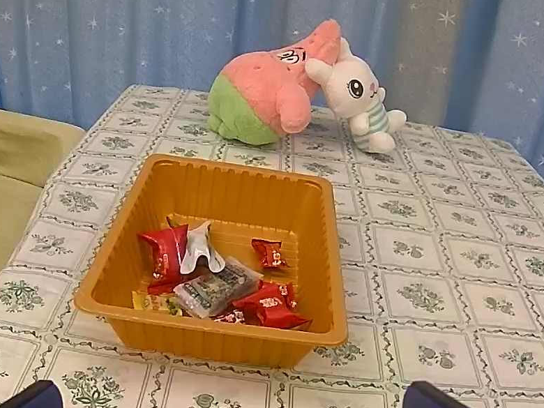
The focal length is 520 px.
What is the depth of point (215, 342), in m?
0.414
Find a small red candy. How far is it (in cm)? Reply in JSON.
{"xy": [270, 253], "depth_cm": 55.0}
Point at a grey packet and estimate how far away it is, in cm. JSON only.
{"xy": [217, 289], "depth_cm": 48.5}
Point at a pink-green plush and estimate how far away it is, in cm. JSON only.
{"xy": [268, 91], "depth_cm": 72.5}
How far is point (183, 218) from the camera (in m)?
0.614
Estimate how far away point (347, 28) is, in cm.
100.2
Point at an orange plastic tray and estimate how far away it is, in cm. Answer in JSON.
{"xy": [247, 177], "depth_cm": 59.2}
